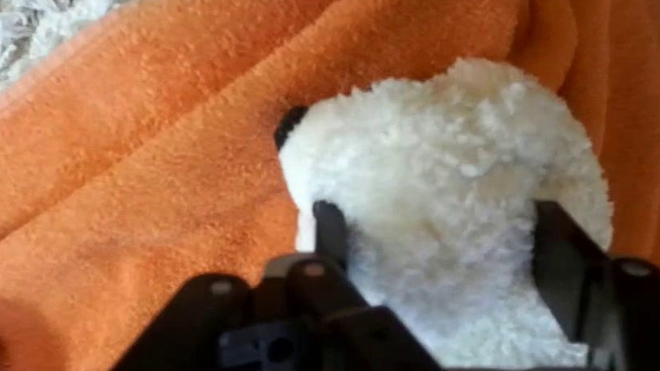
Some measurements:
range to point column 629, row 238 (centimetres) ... 26.3
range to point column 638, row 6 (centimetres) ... 26.1
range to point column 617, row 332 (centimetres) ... 9.9
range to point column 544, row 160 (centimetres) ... 16.3
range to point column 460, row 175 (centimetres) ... 15.6
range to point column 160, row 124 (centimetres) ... 19.6
